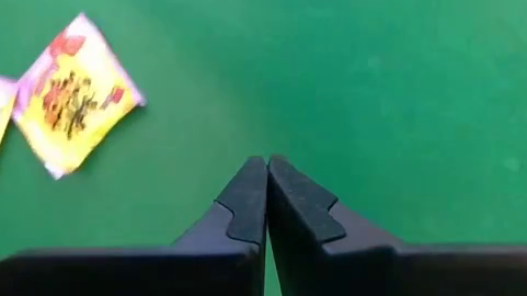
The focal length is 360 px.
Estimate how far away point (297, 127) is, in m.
0.199
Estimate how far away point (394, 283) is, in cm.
3.7
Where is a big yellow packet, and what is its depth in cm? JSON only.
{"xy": [78, 91], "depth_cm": 21.7}
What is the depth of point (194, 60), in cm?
21.9
